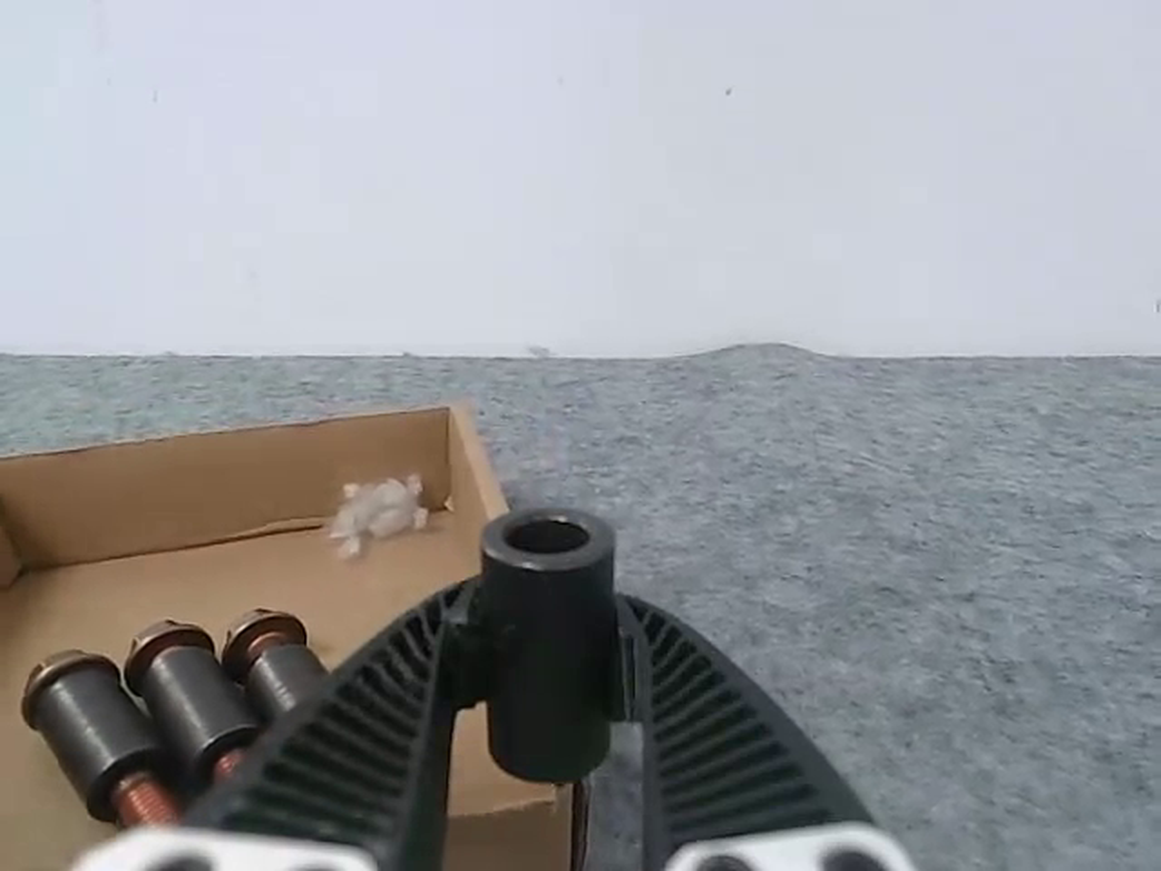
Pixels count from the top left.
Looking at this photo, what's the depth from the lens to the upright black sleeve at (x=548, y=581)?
10.9cm, roughly.
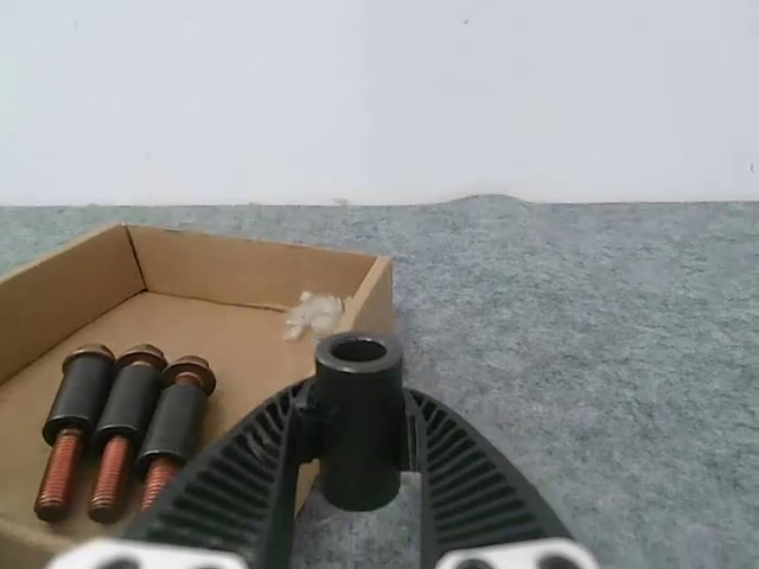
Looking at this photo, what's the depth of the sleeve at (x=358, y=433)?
11.0cm, roughly.
